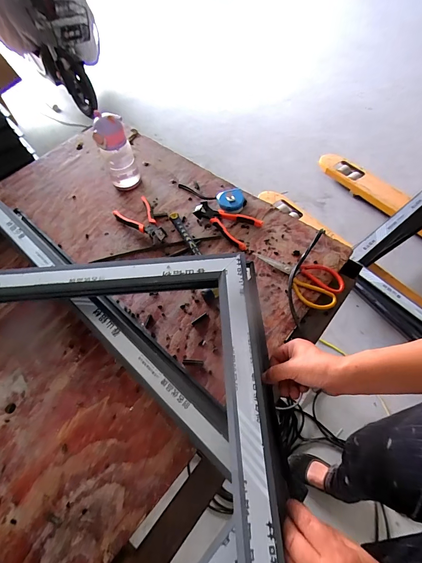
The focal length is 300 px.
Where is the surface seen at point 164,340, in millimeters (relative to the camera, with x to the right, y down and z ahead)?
(-93, 117, 591)

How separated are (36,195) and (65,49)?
65.01 inches

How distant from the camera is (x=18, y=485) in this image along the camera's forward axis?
48.2 centimetres

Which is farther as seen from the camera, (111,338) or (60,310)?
(60,310)

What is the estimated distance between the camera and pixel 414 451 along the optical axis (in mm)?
453

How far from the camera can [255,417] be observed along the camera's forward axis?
0.369 meters

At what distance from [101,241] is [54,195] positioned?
237 millimetres

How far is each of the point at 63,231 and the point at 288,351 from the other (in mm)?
627

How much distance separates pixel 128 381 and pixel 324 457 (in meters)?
0.918

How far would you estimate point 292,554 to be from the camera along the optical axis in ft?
1.021

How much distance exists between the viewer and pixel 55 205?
0.806 meters

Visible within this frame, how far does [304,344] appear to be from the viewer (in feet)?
1.442

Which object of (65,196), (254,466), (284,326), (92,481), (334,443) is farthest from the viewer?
(334,443)

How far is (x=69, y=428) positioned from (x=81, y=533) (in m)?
0.154

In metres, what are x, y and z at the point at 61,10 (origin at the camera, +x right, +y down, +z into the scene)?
(-0.918, -1.666, 1.816)

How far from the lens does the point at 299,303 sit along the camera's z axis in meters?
0.616

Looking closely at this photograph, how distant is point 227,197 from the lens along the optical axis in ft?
2.458

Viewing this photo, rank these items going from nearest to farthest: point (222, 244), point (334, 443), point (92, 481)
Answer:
1. point (92, 481)
2. point (222, 244)
3. point (334, 443)

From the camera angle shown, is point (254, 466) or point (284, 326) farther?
point (284, 326)

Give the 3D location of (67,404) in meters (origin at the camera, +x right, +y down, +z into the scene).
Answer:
(-0.263, 0.225, 0.542)

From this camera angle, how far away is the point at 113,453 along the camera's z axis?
0.499 m

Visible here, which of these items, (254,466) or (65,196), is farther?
(65,196)

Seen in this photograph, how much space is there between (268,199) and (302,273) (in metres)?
1.222
